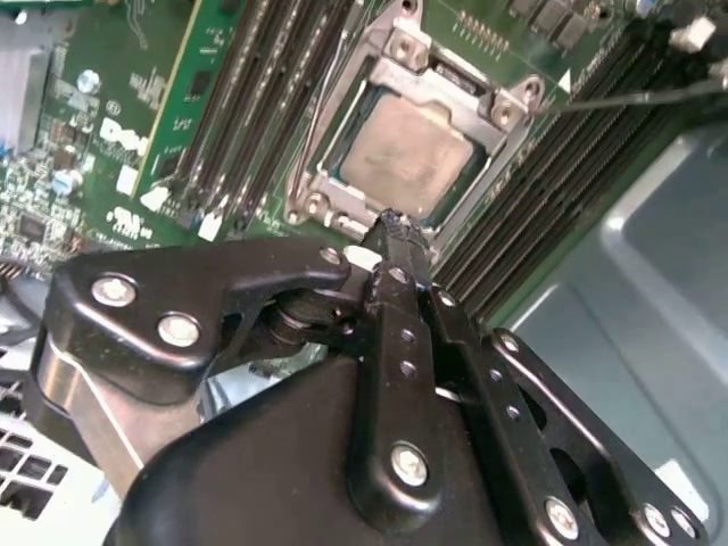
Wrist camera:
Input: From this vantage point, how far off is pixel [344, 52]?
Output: Approx. 0.165m
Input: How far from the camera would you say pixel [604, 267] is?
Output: Approx. 0.188m
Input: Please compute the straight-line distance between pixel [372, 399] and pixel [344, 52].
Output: Approx. 0.137m
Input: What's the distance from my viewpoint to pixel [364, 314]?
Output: Approx. 0.104m
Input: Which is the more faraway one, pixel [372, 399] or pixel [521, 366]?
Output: Pixel [521, 366]
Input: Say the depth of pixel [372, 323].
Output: Approx. 0.094m
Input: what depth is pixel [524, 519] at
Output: Approx. 0.064m
